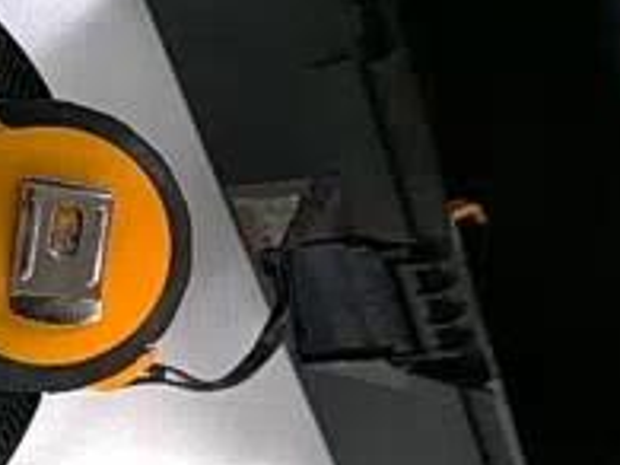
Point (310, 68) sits 257 mm from the camera.
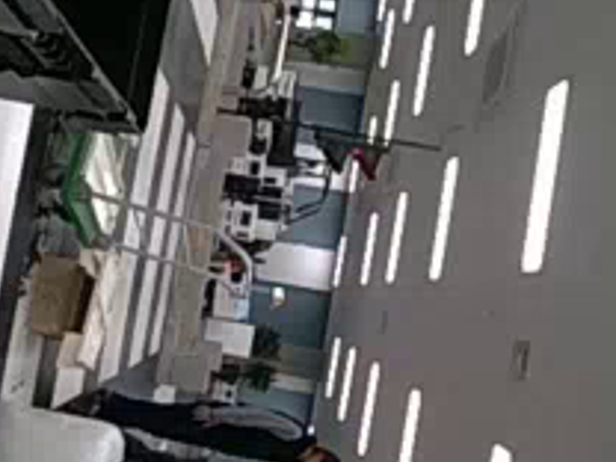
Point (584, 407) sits 3622 mm from the camera.
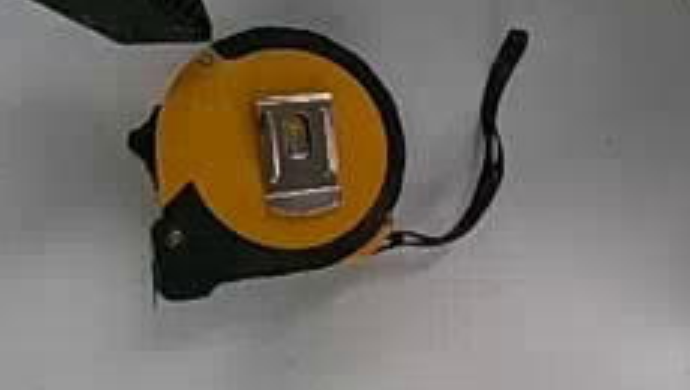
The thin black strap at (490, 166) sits 238 mm from the camera.
